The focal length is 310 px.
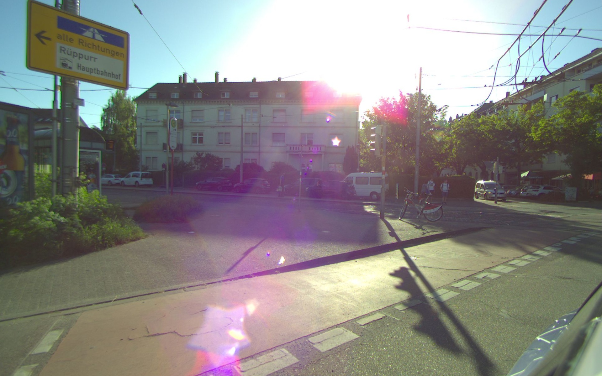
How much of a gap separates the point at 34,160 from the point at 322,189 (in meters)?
18.9

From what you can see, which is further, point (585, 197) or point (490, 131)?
point (490, 131)

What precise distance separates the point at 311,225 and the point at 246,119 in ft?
139

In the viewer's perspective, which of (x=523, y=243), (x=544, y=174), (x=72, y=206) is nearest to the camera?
(x=72, y=206)

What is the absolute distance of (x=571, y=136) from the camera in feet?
91.8

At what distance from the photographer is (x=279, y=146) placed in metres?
47.8

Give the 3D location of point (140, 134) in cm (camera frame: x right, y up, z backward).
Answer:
(-2096, 645, -4173)

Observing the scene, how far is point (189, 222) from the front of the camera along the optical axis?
8.95 metres

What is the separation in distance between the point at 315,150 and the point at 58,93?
1565 inches

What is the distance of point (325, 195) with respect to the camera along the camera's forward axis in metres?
23.4

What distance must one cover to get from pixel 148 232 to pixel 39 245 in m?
2.13

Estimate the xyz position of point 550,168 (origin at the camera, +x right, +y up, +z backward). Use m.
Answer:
(37.61, 2.22, -46.15)

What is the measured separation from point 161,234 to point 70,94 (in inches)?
135

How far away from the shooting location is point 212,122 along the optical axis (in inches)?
1937

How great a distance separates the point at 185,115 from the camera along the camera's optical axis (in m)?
49.8

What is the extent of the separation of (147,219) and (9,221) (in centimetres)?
391

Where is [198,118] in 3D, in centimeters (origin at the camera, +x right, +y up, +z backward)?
(-1582, 1012, -4970)

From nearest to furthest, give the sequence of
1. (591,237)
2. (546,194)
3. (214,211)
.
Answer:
1. (591,237)
2. (214,211)
3. (546,194)

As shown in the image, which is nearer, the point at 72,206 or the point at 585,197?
the point at 72,206

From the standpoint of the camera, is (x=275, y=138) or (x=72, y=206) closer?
(x=72, y=206)

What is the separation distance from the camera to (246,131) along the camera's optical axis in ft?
159

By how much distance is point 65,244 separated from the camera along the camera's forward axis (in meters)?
5.69

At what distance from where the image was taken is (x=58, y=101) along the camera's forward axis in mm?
6434
